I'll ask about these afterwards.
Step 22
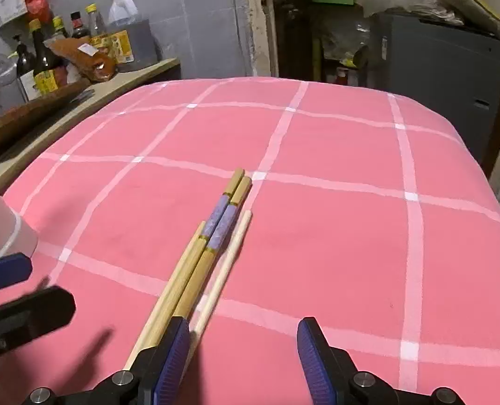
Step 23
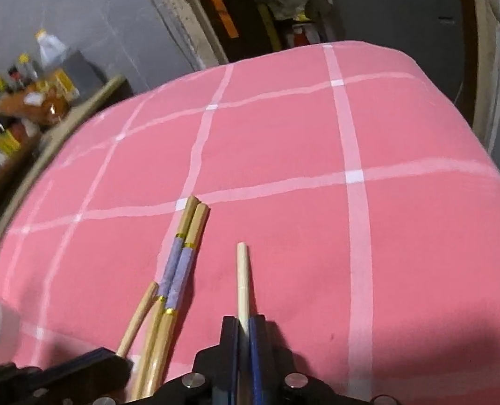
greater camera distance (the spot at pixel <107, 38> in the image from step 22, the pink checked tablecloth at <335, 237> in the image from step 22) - the spot at pixel <107, 38> in the image from step 22
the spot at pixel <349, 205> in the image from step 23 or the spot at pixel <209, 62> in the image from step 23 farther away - the spot at pixel <209, 62> in the image from step 23
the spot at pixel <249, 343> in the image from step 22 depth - 11.3 cm
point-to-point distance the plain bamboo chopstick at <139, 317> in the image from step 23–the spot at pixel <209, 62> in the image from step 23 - 65.9 cm
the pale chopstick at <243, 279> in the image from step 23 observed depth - 12.5 cm
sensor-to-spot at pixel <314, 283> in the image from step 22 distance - 13.4 cm
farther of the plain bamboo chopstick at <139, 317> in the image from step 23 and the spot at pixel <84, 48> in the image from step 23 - the spot at pixel <84, 48> in the image from step 23
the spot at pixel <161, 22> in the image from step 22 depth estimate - 64.1 cm
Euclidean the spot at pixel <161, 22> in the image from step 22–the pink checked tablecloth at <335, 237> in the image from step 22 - 76.3 cm
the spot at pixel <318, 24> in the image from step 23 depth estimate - 130.0 cm
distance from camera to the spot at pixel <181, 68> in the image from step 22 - 72.6 cm
